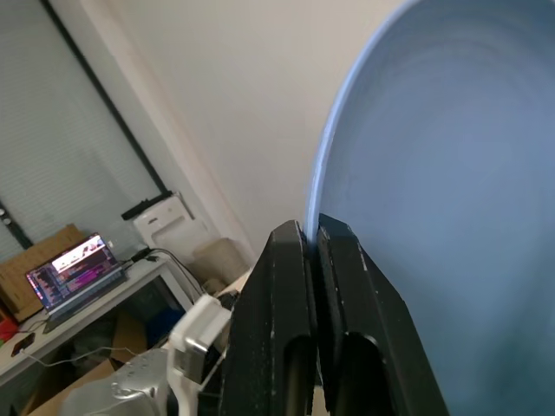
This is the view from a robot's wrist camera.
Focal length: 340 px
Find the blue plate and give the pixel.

(452, 173)

